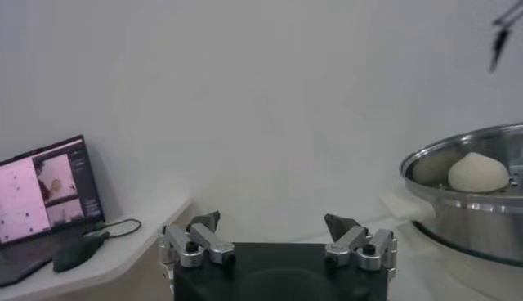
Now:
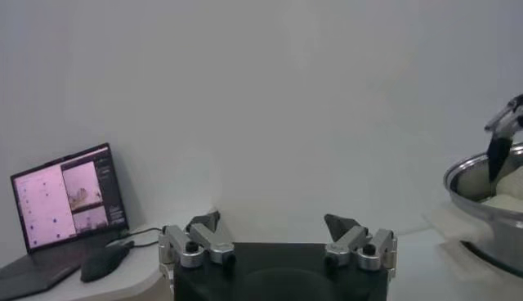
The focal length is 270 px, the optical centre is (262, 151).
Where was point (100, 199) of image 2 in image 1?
[75, 192]
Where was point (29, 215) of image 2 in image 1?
[1, 210]
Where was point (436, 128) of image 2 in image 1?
[402, 119]
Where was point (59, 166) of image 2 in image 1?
[30, 159]
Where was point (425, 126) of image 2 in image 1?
[392, 118]
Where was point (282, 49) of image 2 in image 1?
[256, 42]
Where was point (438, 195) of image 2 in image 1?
[404, 183]
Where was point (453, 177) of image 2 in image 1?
[408, 165]
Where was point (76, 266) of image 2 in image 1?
[48, 258]
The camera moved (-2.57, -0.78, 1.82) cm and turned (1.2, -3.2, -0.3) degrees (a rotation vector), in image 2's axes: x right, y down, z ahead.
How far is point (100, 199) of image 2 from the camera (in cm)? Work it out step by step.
Same point in image 1: (75, 192)
Lens distortion: small
With the camera's turn undone = (75, 192) rotated by (-1.2, 3.2, 0.3) degrees = (96, 195)
Disparity in x = 96 - 100 = -4 px, too small to triangulate
Depth by eye ≈ 75.7 cm
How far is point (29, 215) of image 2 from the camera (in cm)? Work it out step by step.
Same point in image 1: (1, 210)
Lens distortion: small
With the camera's turn undone = (1, 210) rotated by (-1.2, 3.2, 0.3) degrees = (27, 212)
Disparity in y = 212 - 215 = -3 px, too small to triangulate
Depth by eye ≈ 80.5 cm
